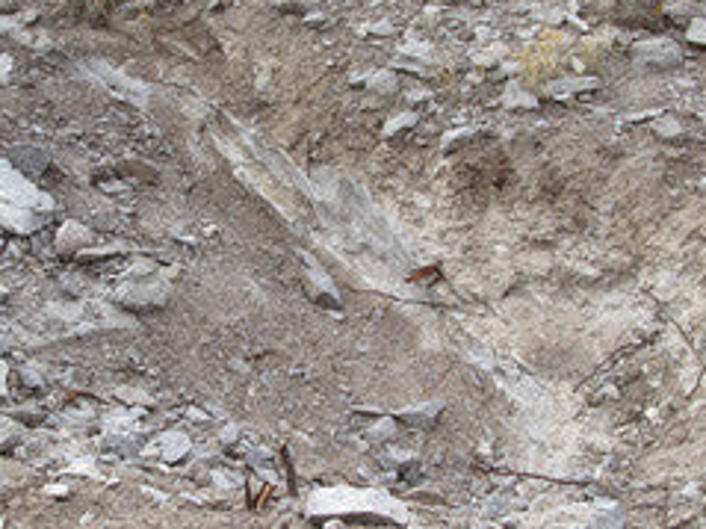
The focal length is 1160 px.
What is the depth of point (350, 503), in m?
3.078
